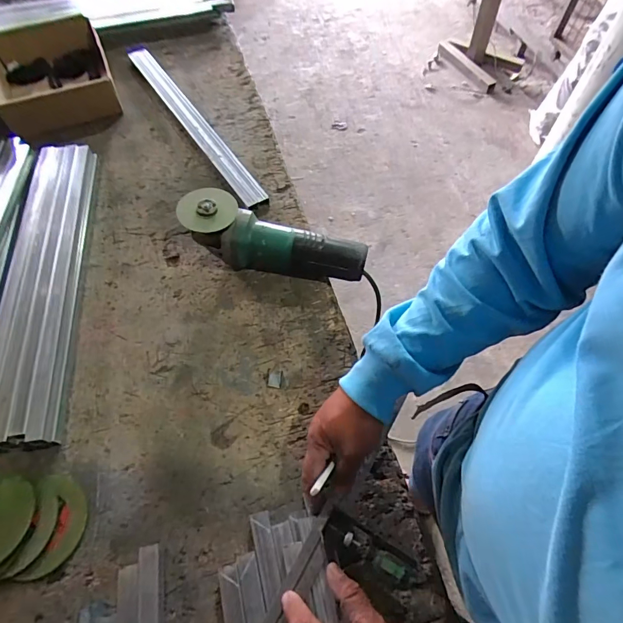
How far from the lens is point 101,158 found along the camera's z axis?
0.74 m

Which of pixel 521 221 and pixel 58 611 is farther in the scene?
pixel 58 611

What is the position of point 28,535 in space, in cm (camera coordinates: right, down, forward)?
(-31.3, 24.8, 44.6)

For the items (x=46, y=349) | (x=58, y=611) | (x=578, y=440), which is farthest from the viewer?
(x=46, y=349)

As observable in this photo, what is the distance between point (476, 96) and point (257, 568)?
219.5 cm

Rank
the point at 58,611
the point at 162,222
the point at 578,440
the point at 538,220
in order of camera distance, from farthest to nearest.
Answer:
the point at 162,222
the point at 58,611
the point at 538,220
the point at 578,440

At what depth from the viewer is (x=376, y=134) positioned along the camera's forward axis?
1.86 meters

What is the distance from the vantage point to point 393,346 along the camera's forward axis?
1.295ft

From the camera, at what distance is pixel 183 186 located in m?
0.71

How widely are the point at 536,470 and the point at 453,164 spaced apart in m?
1.75

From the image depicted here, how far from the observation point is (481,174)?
1748mm

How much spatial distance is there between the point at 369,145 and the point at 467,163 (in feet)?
1.43

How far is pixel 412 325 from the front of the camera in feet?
1.32

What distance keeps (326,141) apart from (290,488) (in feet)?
5.54

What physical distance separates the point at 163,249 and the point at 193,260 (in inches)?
2.17

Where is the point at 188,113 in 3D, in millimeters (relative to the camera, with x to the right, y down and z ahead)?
(-240, -387, 790)

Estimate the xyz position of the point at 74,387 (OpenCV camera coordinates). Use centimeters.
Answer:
(-31.2, 10.0, 53.1)

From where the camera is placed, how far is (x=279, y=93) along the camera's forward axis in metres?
2.03

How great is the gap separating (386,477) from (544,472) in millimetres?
258

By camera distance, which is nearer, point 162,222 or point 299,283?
point 299,283

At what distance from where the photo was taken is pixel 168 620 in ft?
1.35

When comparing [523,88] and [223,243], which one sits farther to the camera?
[523,88]

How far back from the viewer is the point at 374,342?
40.5cm
